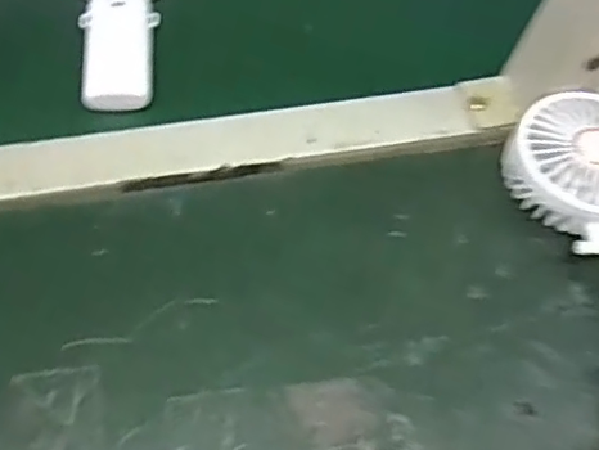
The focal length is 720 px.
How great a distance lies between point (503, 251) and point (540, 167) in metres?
0.056

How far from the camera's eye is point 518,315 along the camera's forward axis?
45.5cm

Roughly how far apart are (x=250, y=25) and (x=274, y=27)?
0.93 inches

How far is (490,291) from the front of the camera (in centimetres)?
46.0

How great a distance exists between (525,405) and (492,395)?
0.69 inches

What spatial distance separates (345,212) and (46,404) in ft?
0.703

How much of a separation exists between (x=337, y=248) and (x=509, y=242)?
109 millimetres

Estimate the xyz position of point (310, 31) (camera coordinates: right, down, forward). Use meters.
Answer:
(0.008, -0.182, 0.678)

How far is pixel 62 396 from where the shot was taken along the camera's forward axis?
39.2 cm

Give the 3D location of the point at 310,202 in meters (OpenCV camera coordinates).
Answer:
(0.005, -0.015, 0.469)

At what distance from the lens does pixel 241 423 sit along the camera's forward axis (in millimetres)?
401

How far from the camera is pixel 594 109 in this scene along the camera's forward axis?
477mm

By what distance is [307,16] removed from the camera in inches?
26.57

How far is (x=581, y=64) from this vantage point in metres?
0.469

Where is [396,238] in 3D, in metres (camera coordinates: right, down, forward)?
(0.059, 0.008, 0.466)

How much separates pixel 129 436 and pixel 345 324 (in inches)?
5.50

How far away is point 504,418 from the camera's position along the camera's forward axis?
423 mm

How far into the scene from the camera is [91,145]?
1.508 ft
